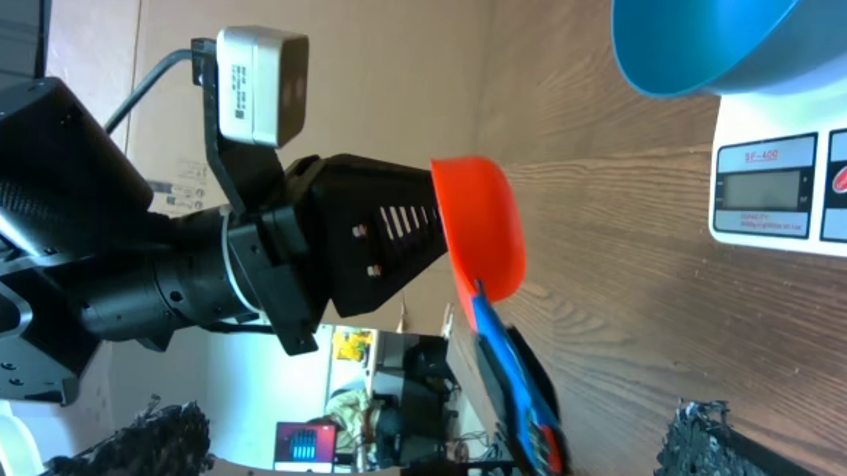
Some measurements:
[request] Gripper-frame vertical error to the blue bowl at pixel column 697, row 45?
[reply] The blue bowl at pixel column 697, row 45 is 7.1 centimeters up.
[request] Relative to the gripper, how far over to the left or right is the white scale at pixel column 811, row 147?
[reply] For the white scale at pixel column 811, row 147: 19.4 centimeters to the right.
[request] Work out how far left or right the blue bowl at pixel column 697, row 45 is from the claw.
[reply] Roughly 15.6 centimeters to the right for the blue bowl at pixel column 697, row 45.
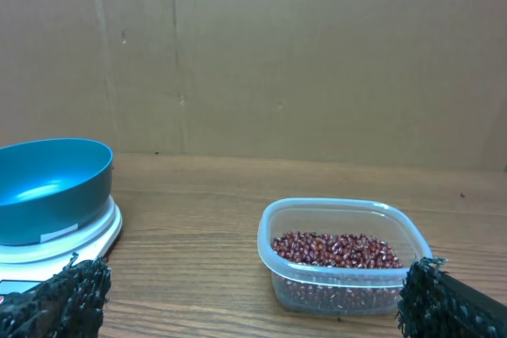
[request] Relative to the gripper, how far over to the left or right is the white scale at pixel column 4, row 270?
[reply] For the white scale at pixel column 4, row 270: 25.9 centimeters to the left.
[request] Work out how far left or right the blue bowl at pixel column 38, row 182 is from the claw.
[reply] Roughly 29.7 centimeters to the left for the blue bowl at pixel column 38, row 182.
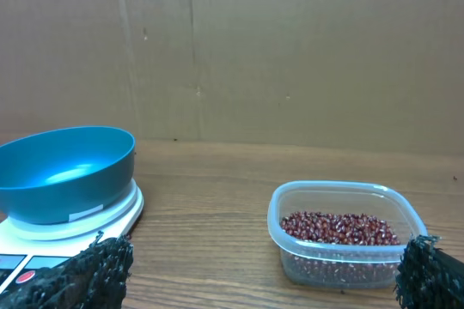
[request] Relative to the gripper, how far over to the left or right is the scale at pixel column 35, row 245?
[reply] For the scale at pixel column 35, row 245: 26.0 centimeters to the left.
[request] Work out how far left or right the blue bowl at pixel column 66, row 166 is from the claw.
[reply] Roughly 29.7 centimeters to the left for the blue bowl at pixel column 66, row 166.
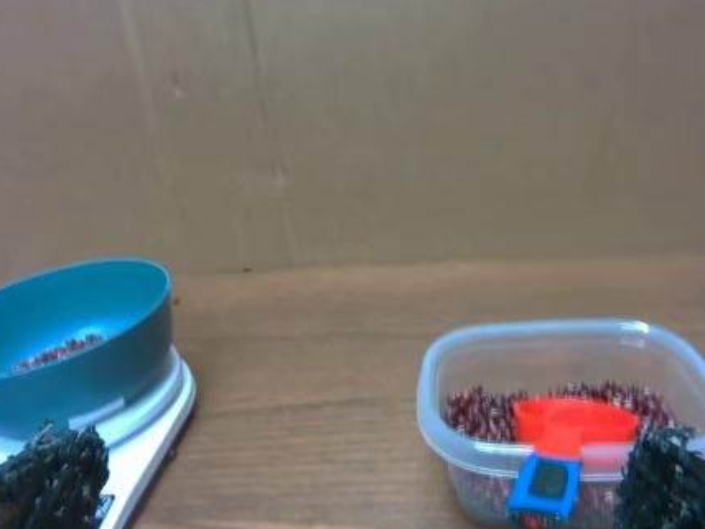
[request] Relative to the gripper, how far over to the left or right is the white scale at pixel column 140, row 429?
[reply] For the white scale at pixel column 140, row 429: 15.9 centimeters to the left.
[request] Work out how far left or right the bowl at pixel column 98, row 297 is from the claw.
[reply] Roughly 23.4 centimeters to the left for the bowl at pixel column 98, row 297.
